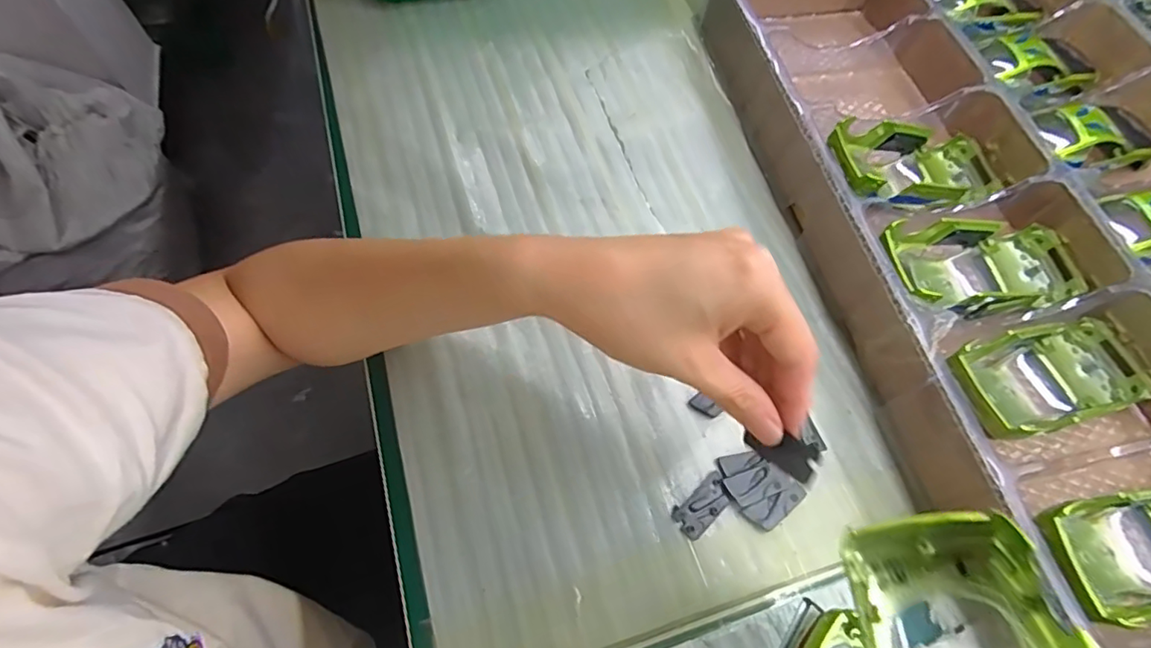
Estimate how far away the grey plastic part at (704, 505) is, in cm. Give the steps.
Edges: (675, 522), (722, 477)
Physical size ≈ 3.4 cm
Apparent size = sqrt((722 - 675)^2 + (522 - 477)^2) = 65 px
Focal length ≈ 550 px
Depth = focal length * physical size / apparent size = 550 * 3.4 / 65 = 28.8 cm
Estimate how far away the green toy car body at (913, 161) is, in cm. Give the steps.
Edges: (828, 147), (998, 181)
Physical size ≈ 11.7 cm
Apparent size = sqrt((998 - 828)^2 + (181 - 147)^2) = 173 px
Depth = focal length * physical size / apparent size = 550 * 11.7 / 173 = 37.2 cm
